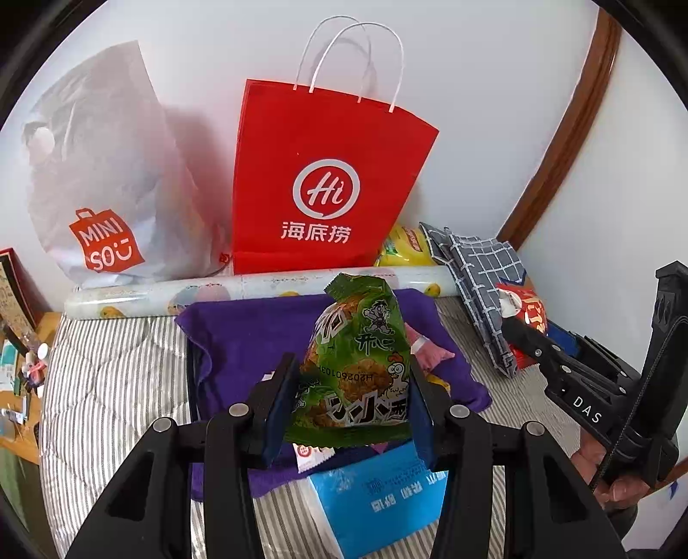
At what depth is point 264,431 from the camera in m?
0.067

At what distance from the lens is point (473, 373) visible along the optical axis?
0.372 metres

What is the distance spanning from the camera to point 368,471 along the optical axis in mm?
184

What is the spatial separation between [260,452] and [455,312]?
18.19 inches

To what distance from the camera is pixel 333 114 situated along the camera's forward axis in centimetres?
23.4

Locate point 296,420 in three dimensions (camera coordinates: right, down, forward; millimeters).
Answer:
(-22, 53, 99)

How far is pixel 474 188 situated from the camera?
519 mm

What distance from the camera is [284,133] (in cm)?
23.7

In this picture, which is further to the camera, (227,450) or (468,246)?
(468,246)

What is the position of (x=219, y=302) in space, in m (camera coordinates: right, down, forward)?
(-0.156, 0.011, 0.290)

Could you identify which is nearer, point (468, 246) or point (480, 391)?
point (480, 391)

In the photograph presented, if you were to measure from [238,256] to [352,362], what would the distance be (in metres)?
0.301

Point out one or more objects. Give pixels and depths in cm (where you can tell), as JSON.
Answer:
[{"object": "grey plastic shopping bag", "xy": [99, 181]}, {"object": "green crinkled foil snack packet", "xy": [357, 366], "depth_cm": 9.9}, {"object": "purple cloth", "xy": [258, 336], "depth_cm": 31.1}, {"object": "striped mattress", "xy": [108, 387]}, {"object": "red paper carrier bag", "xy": [327, 181], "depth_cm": 29.9}]

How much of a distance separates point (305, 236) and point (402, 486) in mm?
317

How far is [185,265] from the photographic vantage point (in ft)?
0.961

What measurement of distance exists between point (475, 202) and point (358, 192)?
1.254 feet

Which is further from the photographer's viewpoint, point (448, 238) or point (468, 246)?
point (468, 246)

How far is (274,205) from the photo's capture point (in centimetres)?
30.5
